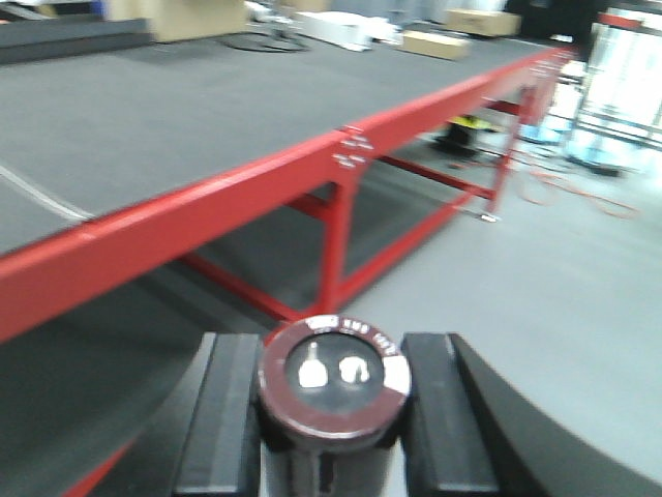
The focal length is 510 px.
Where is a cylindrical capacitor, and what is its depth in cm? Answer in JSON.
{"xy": [334, 377], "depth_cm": 9.9}
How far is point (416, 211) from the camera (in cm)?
238.5
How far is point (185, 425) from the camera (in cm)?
8.8
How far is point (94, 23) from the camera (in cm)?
135.3
